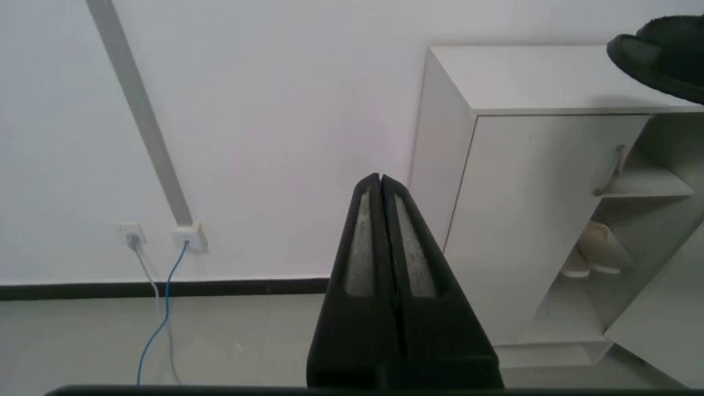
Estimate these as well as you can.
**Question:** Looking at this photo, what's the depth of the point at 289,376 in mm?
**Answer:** Around 1011 mm.

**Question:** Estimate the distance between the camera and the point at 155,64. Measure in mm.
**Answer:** Around 696 mm.

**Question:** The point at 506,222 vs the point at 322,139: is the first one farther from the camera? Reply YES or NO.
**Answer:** NO.

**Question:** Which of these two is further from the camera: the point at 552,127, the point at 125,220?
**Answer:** The point at 125,220.

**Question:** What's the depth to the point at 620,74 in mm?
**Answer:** Around 570 mm.

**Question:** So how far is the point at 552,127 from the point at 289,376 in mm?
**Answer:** Around 903 mm.

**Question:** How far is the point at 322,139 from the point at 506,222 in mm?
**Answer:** Around 429 mm.

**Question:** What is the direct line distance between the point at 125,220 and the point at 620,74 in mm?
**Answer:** Around 1131 mm.

